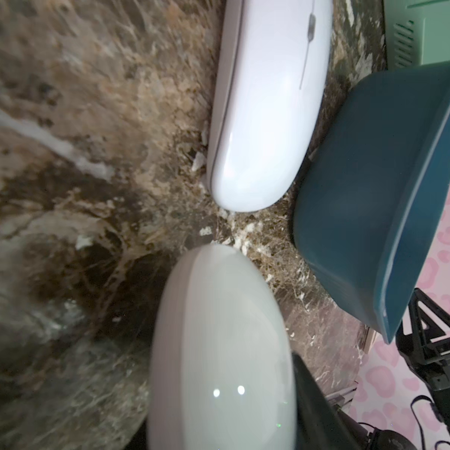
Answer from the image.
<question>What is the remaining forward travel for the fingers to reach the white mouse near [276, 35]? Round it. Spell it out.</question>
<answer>Four centimetres</answer>
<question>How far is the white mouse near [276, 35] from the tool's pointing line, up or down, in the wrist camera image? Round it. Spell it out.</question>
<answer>Up: ten centimetres</answer>
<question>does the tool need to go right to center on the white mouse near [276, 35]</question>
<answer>Yes</answer>
